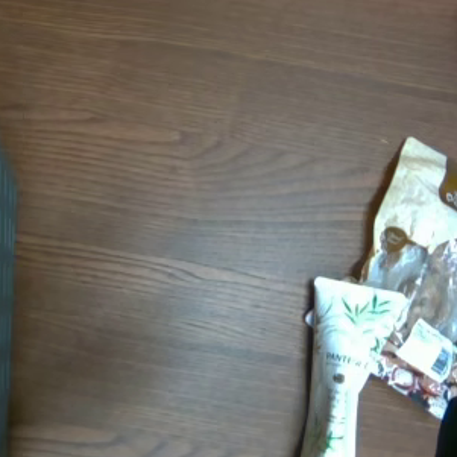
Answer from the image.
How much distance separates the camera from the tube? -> 44.2 cm
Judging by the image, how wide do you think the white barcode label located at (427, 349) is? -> 5.0 cm
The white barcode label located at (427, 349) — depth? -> 44.4 cm
